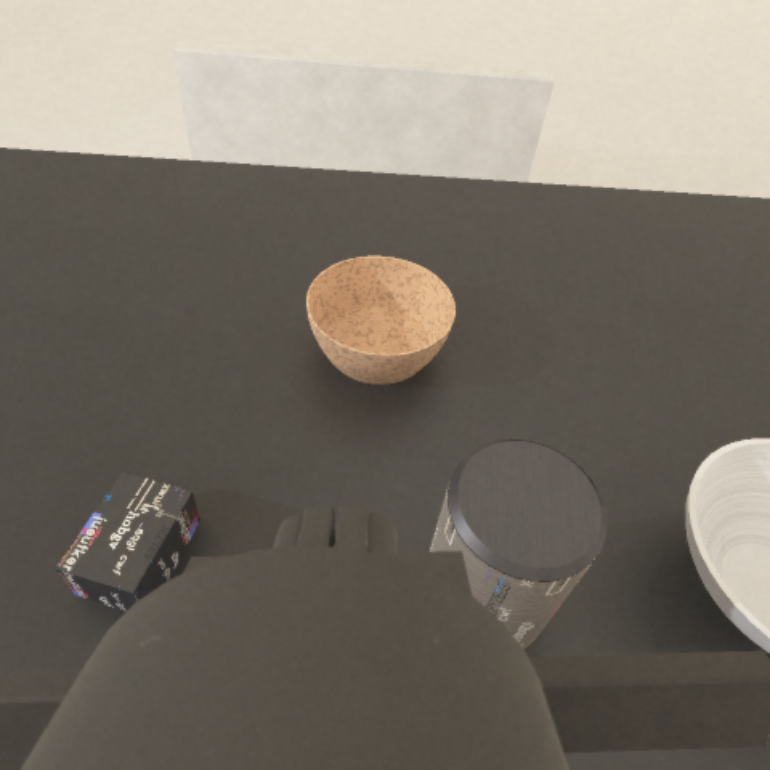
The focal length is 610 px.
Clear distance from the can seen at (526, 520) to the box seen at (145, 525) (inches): 5.5
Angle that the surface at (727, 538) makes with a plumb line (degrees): 49
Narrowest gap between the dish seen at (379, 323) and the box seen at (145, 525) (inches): 5.4
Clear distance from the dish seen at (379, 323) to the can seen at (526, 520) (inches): 4.7
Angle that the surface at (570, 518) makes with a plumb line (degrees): 90
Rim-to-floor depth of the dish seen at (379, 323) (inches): 1.6
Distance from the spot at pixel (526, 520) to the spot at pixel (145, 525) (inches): 8.1
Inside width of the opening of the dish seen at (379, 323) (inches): 4.3
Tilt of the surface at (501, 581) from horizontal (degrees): 89
